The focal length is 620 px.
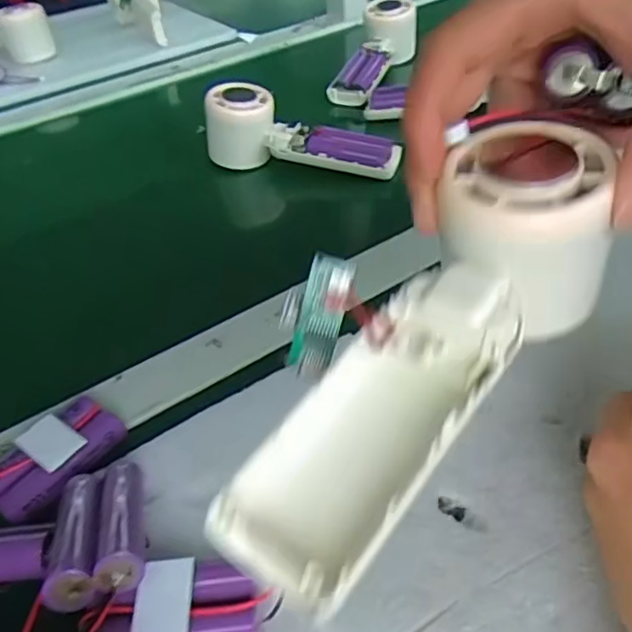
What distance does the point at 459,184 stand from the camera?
0.20m

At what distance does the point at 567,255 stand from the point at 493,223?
24mm

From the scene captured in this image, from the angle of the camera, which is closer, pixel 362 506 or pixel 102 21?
pixel 362 506

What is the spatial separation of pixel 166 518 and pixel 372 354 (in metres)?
0.14

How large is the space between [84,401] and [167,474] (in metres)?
0.07

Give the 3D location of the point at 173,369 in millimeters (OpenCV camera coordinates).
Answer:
(-82, 31, 357)

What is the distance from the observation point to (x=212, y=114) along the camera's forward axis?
19.96 inches

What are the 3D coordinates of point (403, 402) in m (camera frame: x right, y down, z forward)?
(0.026, 0.026, 0.184)

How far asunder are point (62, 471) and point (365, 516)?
0.591 feet

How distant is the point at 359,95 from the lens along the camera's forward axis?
23.71 inches

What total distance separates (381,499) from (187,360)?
214 mm

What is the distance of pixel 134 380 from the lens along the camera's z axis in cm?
35.3

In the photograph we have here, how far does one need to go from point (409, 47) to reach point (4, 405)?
606 mm

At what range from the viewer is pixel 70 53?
744mm

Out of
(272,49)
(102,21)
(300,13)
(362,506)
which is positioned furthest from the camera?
(300,13)

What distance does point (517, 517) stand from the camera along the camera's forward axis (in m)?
0.27

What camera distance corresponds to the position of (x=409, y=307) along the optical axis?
0.20 m

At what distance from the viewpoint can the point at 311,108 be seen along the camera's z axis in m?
0.64

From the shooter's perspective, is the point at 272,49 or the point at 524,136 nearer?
the point at 524,136

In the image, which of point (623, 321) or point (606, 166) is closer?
point (606, 166)

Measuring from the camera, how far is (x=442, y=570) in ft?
0.82

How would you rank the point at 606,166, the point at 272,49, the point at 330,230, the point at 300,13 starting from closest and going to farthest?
the point at 606,166
the point at 330,230
the point at 272,49
the point at 300,13

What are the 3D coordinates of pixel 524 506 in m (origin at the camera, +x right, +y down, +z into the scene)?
(0.091, 0.084, 0.272)
